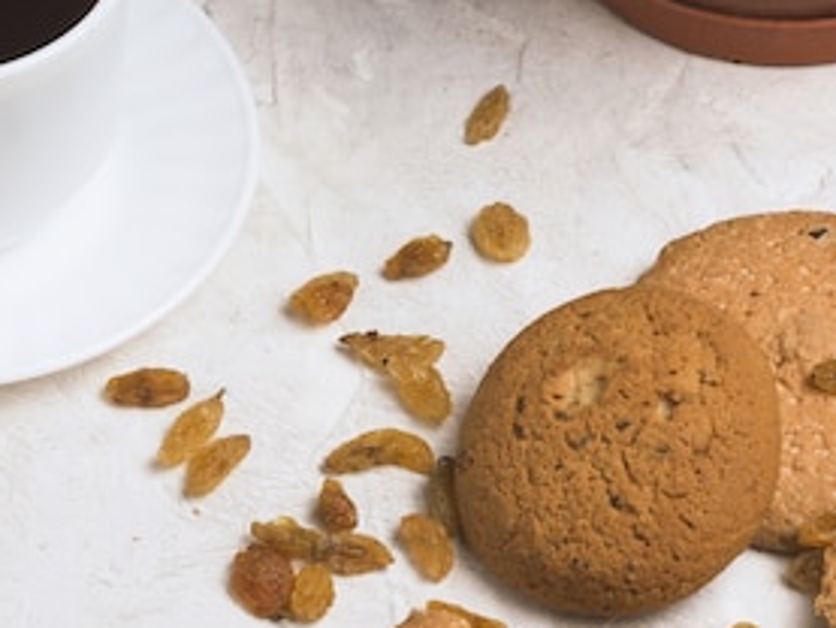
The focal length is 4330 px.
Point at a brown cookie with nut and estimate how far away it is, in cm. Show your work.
Pixel: (620, 451)
Opposite edges: (499, 578), (737, 324)
Size in pixels = sqrt((737 - 499)**2 + (578 - 324)**2) = 348 px
Physical size ~ 7.0 cm
Distance from the camera = focal length * physical size / size in pixels = 4330 * 7.0 / 348 = 87.1 cm
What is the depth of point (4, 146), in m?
0.887
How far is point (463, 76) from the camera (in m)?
0.988
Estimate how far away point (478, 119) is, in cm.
97.5
